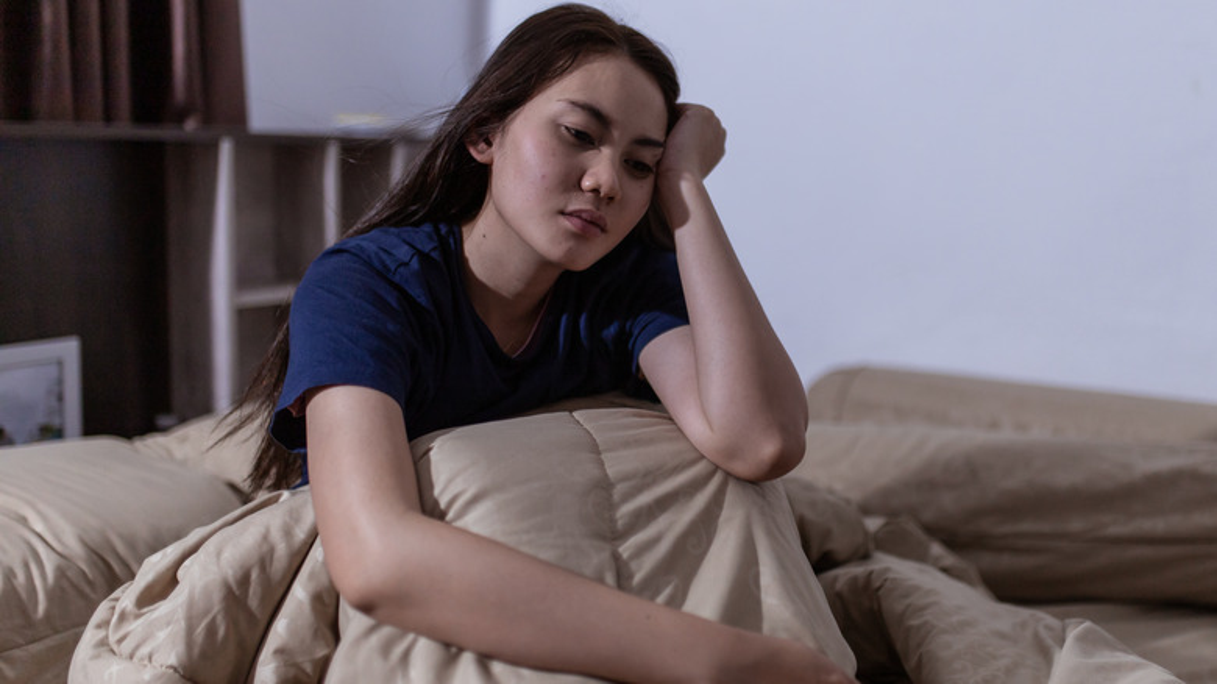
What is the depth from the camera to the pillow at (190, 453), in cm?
169.0
